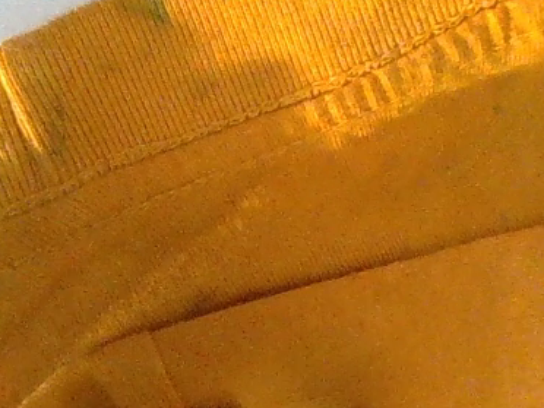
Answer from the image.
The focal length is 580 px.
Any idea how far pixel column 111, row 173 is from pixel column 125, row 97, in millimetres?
Roughly 10 mm

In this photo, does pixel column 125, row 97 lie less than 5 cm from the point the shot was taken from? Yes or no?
No

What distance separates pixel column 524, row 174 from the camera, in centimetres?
Roughly 8.7 cm

